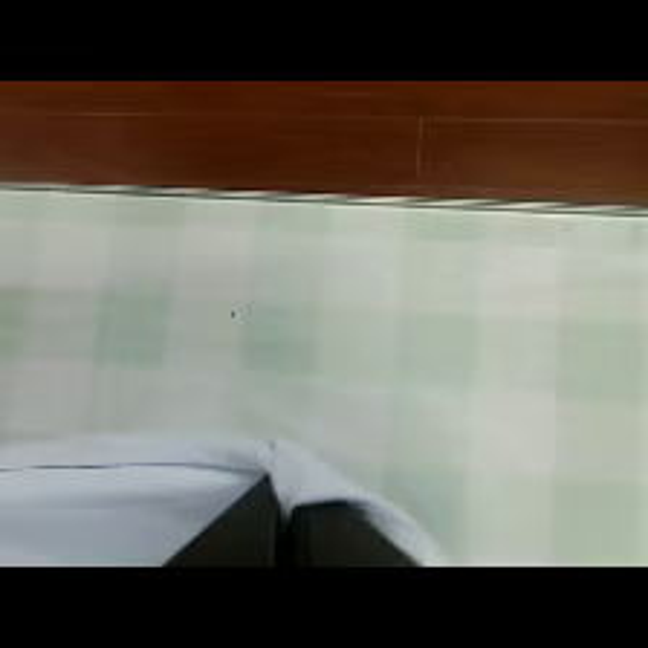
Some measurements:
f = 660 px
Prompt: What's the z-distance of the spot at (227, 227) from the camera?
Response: 35.6 centimeters

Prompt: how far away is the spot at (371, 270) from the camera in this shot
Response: 34.4 centimeters

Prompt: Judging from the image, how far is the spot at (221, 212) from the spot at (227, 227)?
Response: 0.9 centimeters

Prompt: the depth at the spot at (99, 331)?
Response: 34.8 centimeters

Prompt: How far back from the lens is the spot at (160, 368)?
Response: 34.1 centimeters

